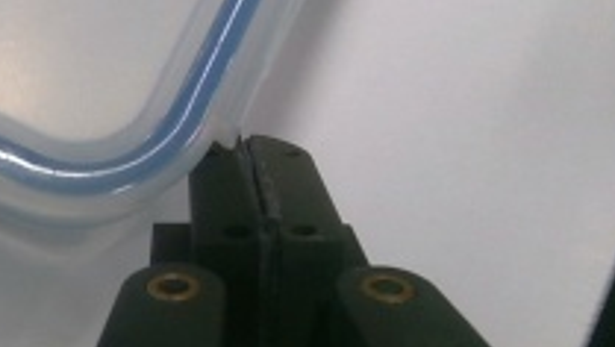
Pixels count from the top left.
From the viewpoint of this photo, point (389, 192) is 16.9 cm away.
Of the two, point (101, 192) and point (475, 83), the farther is point (475, 83).
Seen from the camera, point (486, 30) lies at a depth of 19.6 cm.
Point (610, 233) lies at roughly 18.9 cm from the camera.
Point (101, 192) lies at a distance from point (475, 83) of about 11.6 cm.
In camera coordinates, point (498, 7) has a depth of 20.0 cm.
